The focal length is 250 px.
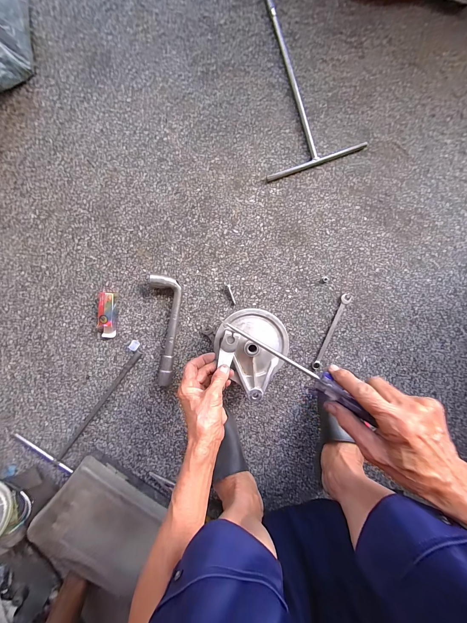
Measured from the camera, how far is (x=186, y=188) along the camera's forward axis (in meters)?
0.458

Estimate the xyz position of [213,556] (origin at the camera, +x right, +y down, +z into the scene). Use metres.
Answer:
(-0.018, 0.220, 0.221)

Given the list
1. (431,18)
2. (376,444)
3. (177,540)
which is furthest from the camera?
(431,18)

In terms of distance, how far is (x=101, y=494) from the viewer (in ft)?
1.461

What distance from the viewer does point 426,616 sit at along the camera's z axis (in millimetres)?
182

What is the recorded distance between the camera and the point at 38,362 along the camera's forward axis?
0.490 m

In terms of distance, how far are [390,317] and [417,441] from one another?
0.318m

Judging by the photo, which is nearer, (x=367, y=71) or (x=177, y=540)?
(x=177, y=540)

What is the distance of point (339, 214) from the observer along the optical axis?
46.3cm

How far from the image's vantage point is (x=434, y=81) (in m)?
0.444

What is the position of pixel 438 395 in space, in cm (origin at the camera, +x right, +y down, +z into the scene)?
(42.1, 17.2, 50.5)

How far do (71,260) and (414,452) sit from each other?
0.581m

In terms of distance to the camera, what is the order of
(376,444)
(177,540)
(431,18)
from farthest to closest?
(431,18) > (177,540) > (376,444)

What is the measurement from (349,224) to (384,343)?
245mm

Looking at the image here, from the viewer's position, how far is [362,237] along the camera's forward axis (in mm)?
467

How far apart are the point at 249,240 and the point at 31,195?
1.359 feet

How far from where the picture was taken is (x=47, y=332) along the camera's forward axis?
0.483 metres

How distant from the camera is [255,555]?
23.5 cm

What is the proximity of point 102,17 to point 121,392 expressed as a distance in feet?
2.258

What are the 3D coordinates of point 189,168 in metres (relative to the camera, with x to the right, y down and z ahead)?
(-0.081, -0.265, 0.455)

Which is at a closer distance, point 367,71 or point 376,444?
point 376,444

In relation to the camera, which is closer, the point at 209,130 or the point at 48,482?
the point at 209,130

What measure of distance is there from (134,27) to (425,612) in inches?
32.87
